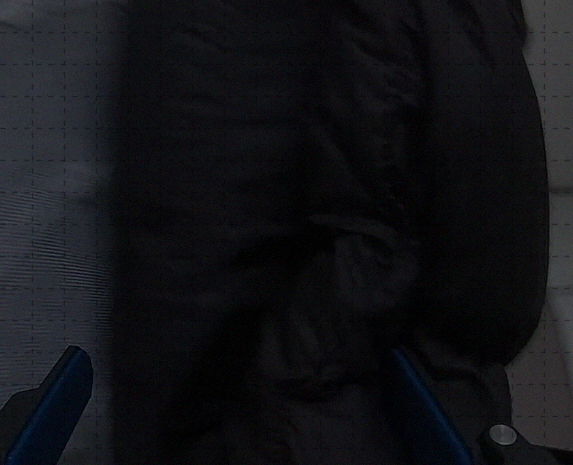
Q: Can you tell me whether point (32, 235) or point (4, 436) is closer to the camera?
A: Point (4, 436).
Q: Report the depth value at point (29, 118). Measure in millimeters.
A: Around 130 mm.
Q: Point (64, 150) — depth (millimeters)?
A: Around 147 mm.
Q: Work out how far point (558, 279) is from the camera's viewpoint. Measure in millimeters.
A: Around 1578 mm.
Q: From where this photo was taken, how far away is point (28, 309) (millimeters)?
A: Around 123 mm.
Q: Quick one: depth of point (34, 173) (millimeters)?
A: Around 132 mm.
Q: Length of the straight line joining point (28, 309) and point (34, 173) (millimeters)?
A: Around 53 mm.
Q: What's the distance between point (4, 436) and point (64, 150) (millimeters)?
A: Around 123 mm.
